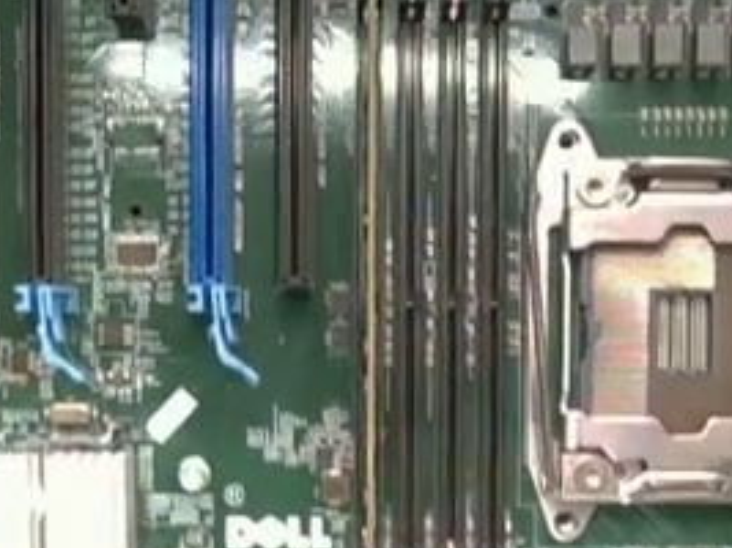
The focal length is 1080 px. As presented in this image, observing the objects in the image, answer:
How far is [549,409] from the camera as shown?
266 millimetres

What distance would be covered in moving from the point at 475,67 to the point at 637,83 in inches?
1.59

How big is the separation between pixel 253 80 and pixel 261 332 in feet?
0.204

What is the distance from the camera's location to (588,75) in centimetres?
27.5

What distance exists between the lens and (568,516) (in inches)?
10.50

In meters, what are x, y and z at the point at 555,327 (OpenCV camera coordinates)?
(0.047, 0.014, 0.269)

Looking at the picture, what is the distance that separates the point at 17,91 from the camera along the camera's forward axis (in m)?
0.275

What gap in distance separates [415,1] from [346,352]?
0.282 ft

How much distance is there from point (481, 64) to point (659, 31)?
4.3 centimetres

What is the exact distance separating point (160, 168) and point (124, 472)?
0.249 feet

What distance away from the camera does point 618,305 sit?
26.8cm

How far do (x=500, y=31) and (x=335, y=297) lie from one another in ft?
0.250

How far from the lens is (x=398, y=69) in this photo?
10.77 inches

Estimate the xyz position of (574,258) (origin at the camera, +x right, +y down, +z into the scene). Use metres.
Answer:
(0.051, -0.003, 0.269)

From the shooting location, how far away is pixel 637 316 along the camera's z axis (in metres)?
0.268

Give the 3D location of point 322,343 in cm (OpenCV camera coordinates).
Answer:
(-1.1, 1.8, 27.0)

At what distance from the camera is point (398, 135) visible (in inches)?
10.73

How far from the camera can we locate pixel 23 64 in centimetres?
27.6
